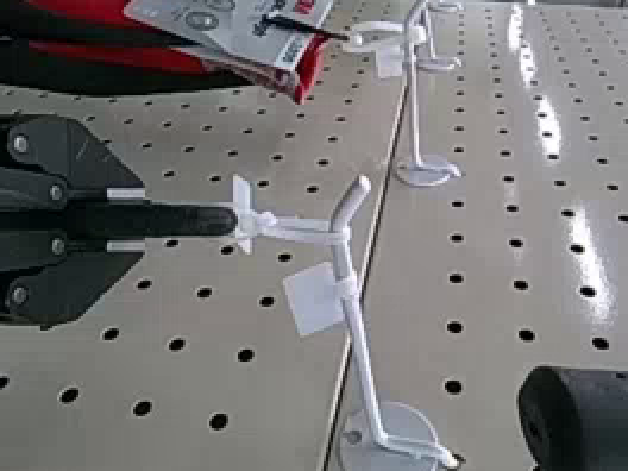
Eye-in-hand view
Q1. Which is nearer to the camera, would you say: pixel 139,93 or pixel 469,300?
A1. pixel 469,300

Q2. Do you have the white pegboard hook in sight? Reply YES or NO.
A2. YES

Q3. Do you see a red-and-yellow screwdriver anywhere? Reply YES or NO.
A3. NO

